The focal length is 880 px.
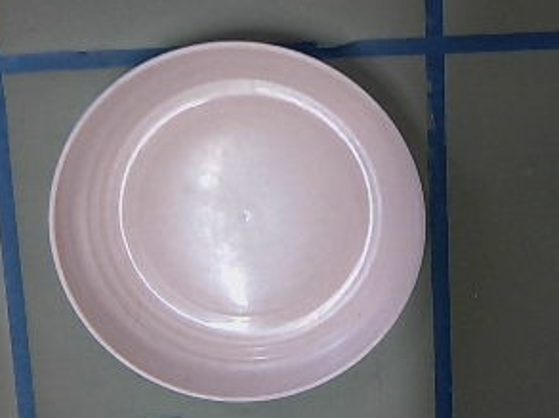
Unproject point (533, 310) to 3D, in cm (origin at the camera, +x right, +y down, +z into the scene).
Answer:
(14.0, 5.6, 48.3)

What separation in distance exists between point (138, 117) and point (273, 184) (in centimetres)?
7.8

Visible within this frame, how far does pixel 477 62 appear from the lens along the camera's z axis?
443 mm

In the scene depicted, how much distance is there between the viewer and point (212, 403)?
20.31 inches

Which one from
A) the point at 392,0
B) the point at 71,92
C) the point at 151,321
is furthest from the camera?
the point at 151,321

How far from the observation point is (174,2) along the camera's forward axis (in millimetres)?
446

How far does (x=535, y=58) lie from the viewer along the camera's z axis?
0.44 metres

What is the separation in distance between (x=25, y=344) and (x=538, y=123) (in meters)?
0.30

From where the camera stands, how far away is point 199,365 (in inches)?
19.72

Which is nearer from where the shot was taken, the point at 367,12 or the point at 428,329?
the point at 367,12

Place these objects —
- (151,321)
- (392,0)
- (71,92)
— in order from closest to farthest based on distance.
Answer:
(392,0) < (71,92) < (151,321)

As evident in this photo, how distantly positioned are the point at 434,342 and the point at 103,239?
0.614 feet

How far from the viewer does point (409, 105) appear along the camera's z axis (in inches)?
17.83

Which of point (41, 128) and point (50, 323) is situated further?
point (50, 323)

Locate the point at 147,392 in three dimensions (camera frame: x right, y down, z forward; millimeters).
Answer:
(-72, 101, 516)

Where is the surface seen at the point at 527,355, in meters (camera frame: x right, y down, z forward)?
(0.138, 0.082, 0.491)

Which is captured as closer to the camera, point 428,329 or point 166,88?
point 166,88

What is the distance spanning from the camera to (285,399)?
511 mm

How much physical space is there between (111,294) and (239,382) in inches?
3.29

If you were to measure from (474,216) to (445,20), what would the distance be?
0.351 feet

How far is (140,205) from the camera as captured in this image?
48.0cm

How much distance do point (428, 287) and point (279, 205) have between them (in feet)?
0.31

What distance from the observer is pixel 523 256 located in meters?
0.47
